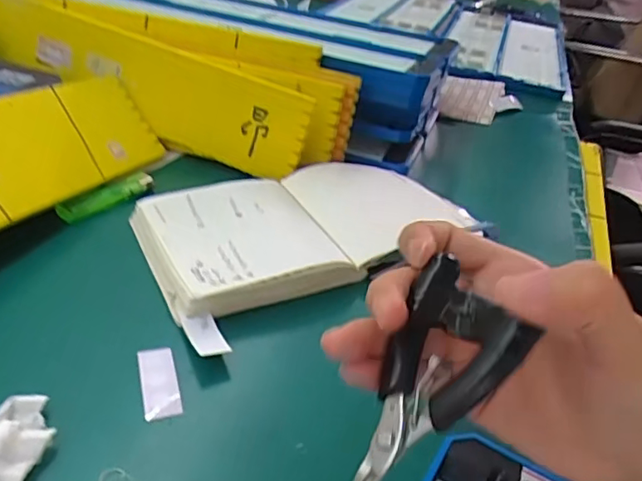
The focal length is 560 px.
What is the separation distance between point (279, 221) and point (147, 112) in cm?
18.8

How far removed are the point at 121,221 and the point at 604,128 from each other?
1.03 meters

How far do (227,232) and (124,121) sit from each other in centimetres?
18.0

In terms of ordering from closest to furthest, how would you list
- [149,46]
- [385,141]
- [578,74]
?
[149,46] < [385,141] < [578,74]

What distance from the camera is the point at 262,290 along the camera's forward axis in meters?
0.35

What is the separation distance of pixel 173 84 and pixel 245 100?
6.8 centimetres

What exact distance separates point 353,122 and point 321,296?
218 mm

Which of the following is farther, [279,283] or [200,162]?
[200,162]

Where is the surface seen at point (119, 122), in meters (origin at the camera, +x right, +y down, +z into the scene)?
(-0.175, -0.103, 0.479)

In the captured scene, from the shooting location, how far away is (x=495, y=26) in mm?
1037

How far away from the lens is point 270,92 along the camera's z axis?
47.3 cm

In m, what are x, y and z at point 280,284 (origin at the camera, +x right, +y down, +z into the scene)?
(-0.026, 0.028, 0.352)

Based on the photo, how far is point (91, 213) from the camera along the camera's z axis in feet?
1.35

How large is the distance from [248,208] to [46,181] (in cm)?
14.5

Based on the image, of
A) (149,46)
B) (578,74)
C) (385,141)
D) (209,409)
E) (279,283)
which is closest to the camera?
(209,409)

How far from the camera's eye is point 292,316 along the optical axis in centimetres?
36.0

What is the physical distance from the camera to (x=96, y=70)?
50.0cm

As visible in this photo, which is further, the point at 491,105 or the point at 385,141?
the point at 491,105

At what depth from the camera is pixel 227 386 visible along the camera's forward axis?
12.13 inches

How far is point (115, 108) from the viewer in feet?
1.58

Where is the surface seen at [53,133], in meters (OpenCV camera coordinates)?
(-0.200, -0.080, 0.410)

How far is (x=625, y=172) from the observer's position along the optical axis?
7.986 ft

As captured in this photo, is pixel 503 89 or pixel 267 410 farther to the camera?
pixel 503 89
